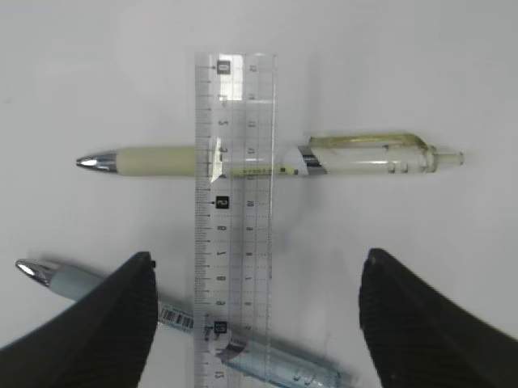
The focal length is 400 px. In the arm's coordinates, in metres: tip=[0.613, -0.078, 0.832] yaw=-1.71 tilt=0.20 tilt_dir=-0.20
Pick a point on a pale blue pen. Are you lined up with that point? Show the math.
Pale blue pen: pixel (267, 364)
Going straight down, the gripper lands at: (254, 225)
Gap right in the picture ≈ 0.005 m
Gap up in the picture ≈ -0.059 m
Picture right, in the arm's axes = (cos(yaw), sin(yaw)) = (cos(-1.71), sin(-1.71)) = (-0.139, -0.990)
Picture up, in the arm's axes = (-sin(yaw), cos(yaw)) = (0.990, -0.139)
Move = gap right * picture right + gap up * picture up = 0.005 * (-0.139, -0.990) + (-0.059) * (0.990, -0.139) = (-0.059, 0.003) m
New position = tip + move = (0.613, -0.078) + (-0.059, 0.003) = (0.554, -0.075) m
Length of the move = sqrt((-0.059)^2 + 0.003^2) = 0.059 m
Lined up (within 0.02 m)? 0.059 >= 0.02, so no
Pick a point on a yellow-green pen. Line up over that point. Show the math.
Yellow-green pen: pixel (267, 159)
Going straight down, the gripper lands at: (254, 225)
Gap right in the picture ≈ 0.005 m
Gap up in the picture ≈ 0.025 m
Picture right, in the arm's axes = (cos(yaw), sin(yaw)) = (cos(-1.71), sin(-1.71)) = (-0.139, -0.990)
Picture up, in the arm's axes = (-sin(yaw), cos(yaw)) = (0.990, -0.139)
Move = gap right * picture right + gap up * picture up = 0.005 * (-0.139, -0.990) + 0.025 * (0.990, -0.139) = (0.024, -0.008) m
New position = tip + move = (0.613, -0.078) + (0.024, -0.008) = (0.637, -0.086) m
Length of the move = sqrt(0.024^2 + (-0.008)^2) = 0.025 m
Lined up already (within 0.02 m)? 0.025 >= 0.02, so no
